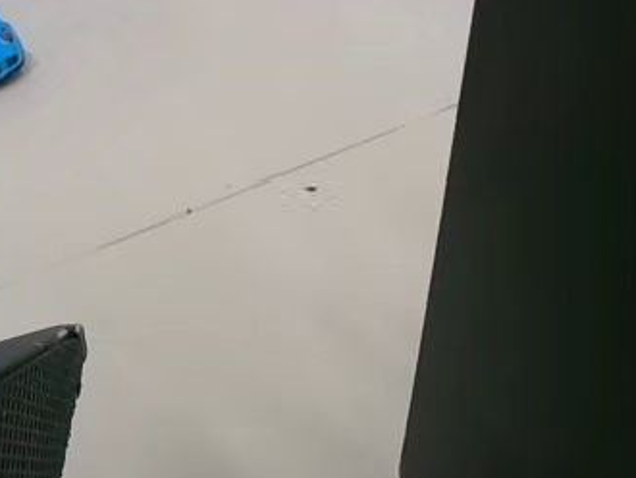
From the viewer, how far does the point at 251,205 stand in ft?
0.829

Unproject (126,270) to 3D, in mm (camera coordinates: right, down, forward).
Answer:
(-59, 10, 230)

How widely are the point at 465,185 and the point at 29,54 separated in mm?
305

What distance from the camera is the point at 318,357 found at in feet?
0.646

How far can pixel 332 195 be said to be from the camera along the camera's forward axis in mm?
253

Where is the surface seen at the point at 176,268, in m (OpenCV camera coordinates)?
(-0.043, 0.009, 0.228)

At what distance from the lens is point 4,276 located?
0.230 metres

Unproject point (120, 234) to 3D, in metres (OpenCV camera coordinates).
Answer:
(-0.064, -0.001, 0.244)

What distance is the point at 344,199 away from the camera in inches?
9.88

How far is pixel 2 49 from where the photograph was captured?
325 mm

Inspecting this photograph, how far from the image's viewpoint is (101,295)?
22.1 centimetres

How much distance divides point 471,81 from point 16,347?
6.7 centimetres

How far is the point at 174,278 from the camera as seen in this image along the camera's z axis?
225 millimetres

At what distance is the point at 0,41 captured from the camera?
1.077ft
